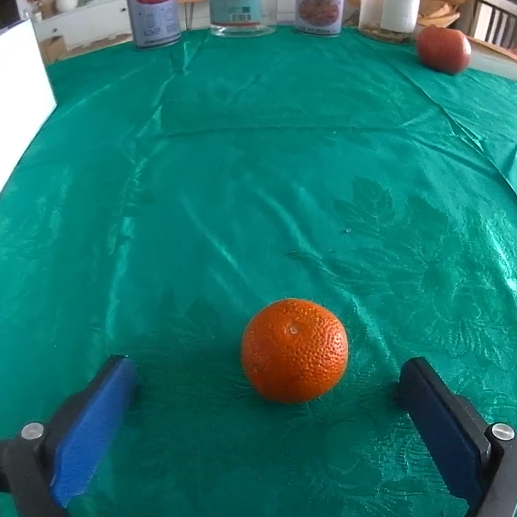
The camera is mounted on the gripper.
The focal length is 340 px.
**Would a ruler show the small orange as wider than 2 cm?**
yes

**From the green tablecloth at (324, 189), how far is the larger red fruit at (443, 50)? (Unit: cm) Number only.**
28.4

